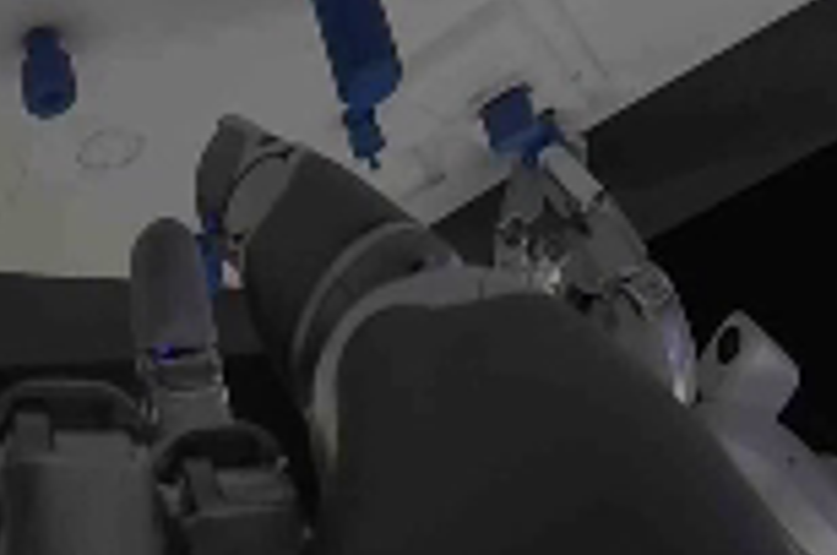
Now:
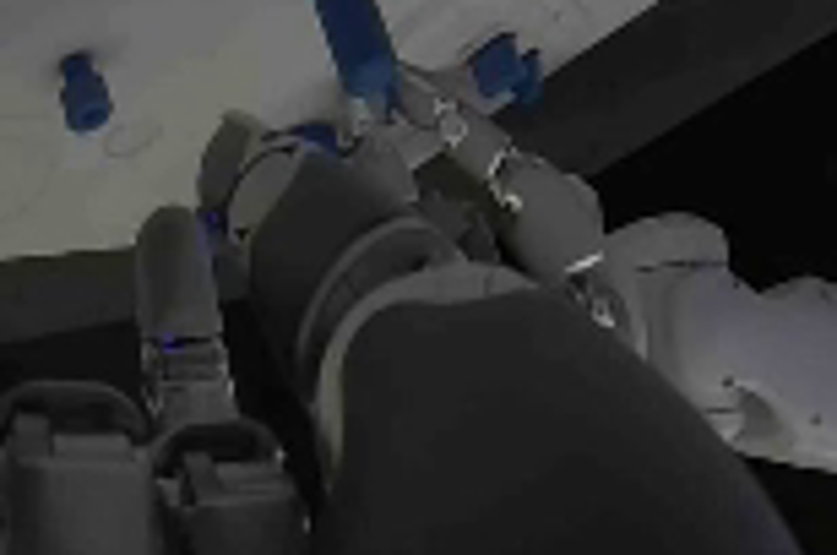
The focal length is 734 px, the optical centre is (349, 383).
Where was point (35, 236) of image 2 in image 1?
[2, 249]
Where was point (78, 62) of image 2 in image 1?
[44, 37]
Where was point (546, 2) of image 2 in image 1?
[566, 58]
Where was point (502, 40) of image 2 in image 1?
[517, 93]
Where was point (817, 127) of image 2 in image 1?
[825, 236]
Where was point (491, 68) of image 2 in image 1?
[504, 121]
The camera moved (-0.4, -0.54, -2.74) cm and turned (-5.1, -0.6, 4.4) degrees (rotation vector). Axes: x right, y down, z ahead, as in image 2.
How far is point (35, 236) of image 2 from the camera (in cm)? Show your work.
Match in image 1: (2, 249)
Lens distortion: too large to triangulate
Estimated depth ≈ 28.9 cm
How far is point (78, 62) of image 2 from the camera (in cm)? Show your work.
Match in image 1: (44, 37)
Lens distortion: too large to triangulate
Estimated depth ≈ 17.6 cm
